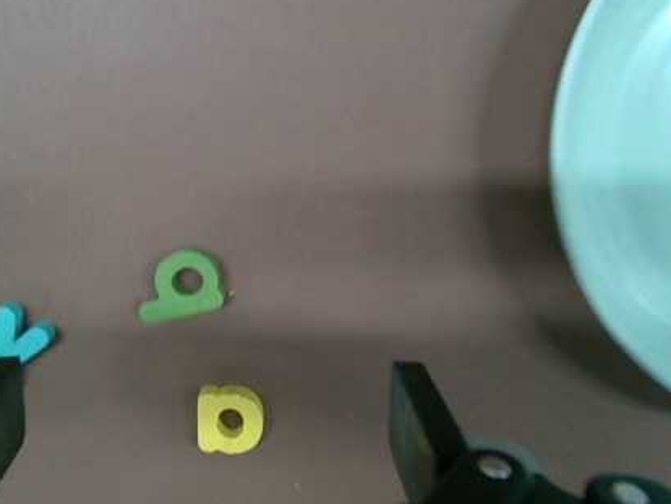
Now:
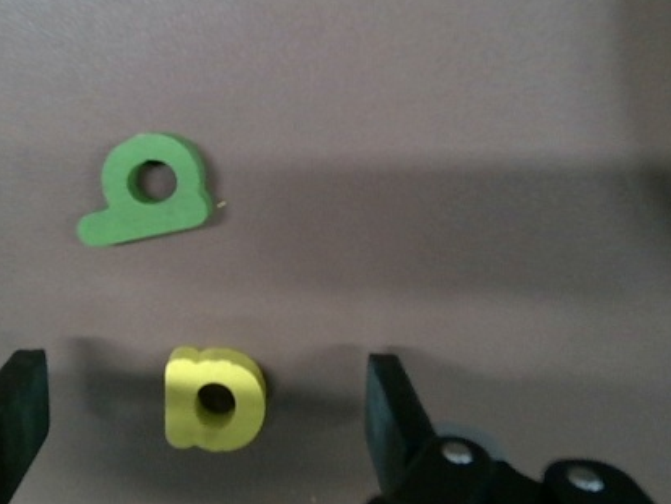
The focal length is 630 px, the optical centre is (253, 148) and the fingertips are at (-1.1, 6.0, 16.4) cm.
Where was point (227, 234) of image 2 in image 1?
[236, 312]
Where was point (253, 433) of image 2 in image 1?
[256, 440]
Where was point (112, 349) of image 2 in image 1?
[161, 388]
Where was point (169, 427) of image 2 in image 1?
[200, 438]
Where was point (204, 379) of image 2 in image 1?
[222, 406]
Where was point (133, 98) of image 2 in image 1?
[173, 225]
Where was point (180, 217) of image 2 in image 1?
[205, 303]
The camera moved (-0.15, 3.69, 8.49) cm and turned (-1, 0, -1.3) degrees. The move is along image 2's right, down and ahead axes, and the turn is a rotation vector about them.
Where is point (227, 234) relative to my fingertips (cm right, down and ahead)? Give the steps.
Same point in image 1: (236, 312)
Lens distortion: small
Without the rotation = (236, 312) rotated by (1, 0, 1.3) degrees = (232, 300)
Parallax in y = 300 - 234 = 66 px
Pixels from centre = 300 - 148 = 152 px
Depth = (focal length * move down - pixels from centre * move ahead) / parallax = (630 * 3.69 - 152 * 8.49) / 66 = (2324.7 - 1290.48) / 66 = 1034.22 / 66 = 15.7 cm
Right of the camera = (x - centre x) * depth / focal length = (227 - 253) * 15.7 / 630 = -0.6 cm
Down from the camera = (y - centre y) * depth / focal length = (234 - 148) * 15.7 / 630 = 2.1 cm
Offset = (right, down, depth) - fingertips = (-0.6, 2.1, 15.7) - (-1.1, 6.0, 16.4) = (0.5, -3.9, -0.7) cm
Would closing now pinch that exact spot? no
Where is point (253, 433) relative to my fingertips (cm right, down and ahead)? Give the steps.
Same point in image 1: (256, 440)
Lens distortion: small
Without the rotation = (256, 440) rotated by (1, 0, 1.3) degrees = (250, 427)
Parallax in y = 427 - 433 = -6 px, too small to triangulate
Depth ≈ 15.4 cm
Right of the camera = (x - centre x) * depth / focal length = (253 - 253) * 15.4 / 630 = 0.0 cm
Down from the camera = (y - centre y) * depth / focal length = (433 - 148) * 15.4 / 630 = 7.0 cm
Offset = (right, down, depth) - fingertips = (0.0, 7.0, 15.4) - (-1.1, 6.0, 16.4) = (1.1, 1.0, -1.0) cm
Would closing now pinch that exact spot? yes
